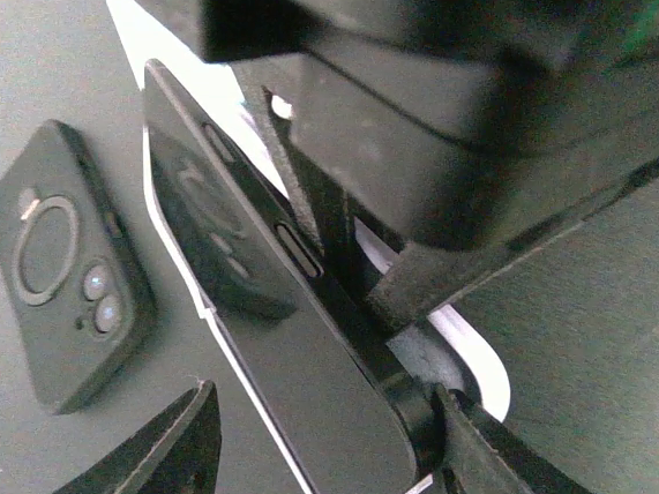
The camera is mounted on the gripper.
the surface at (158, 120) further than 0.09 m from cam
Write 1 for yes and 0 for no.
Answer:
1
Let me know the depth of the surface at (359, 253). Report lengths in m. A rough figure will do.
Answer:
0.11 m
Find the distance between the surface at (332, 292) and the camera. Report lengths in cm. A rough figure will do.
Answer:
10 cm
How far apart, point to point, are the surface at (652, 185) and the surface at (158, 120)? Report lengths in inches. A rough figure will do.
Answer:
6 in
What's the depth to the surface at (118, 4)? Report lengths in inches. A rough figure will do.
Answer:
10 in
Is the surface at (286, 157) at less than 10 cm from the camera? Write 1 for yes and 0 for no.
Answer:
1
